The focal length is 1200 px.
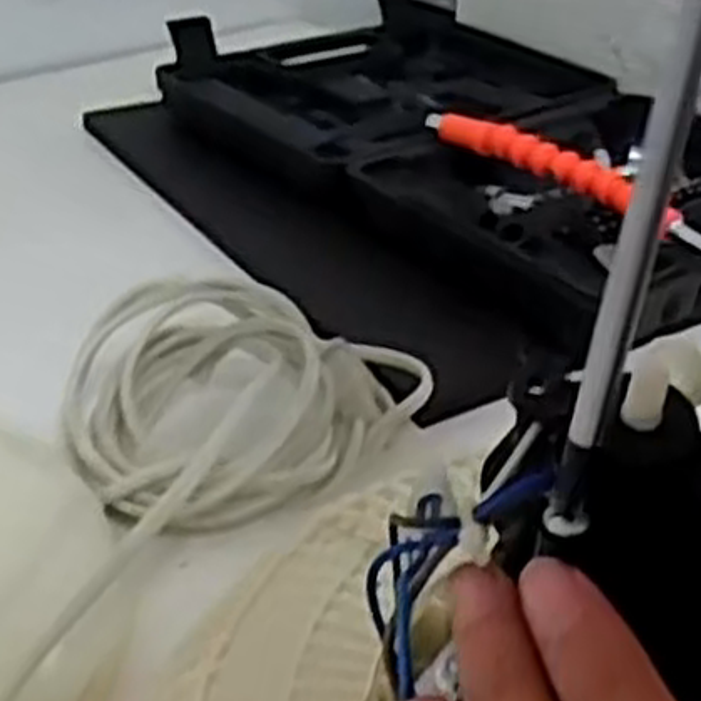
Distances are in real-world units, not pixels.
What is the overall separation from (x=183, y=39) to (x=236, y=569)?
0.377 metres

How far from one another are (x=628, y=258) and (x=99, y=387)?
27.3 centimetres

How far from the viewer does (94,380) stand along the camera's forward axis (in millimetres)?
417

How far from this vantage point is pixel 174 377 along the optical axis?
43.8cm

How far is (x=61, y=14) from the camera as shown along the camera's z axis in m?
0.761

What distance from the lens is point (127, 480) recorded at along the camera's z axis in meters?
0.391

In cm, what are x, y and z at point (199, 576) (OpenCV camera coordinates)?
(-4.4, 6.7, 38.6)

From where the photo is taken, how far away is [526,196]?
551mm

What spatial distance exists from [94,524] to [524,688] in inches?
8.11

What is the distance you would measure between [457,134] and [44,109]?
25.9 centimetres

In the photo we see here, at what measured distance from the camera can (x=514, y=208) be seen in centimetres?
55.8

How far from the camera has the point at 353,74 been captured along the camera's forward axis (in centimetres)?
68.9

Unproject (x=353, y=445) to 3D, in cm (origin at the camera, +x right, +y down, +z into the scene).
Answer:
(0.2, 3.1, 42.0)

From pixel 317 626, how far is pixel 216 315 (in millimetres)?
174

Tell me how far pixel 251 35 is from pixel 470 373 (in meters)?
0.498

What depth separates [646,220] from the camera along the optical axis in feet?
0.537

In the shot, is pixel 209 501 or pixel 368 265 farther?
pixel 368 265

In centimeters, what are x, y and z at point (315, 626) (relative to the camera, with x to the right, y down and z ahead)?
(-0.7, 5.9, 27.6)

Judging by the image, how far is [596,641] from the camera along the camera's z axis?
179mm
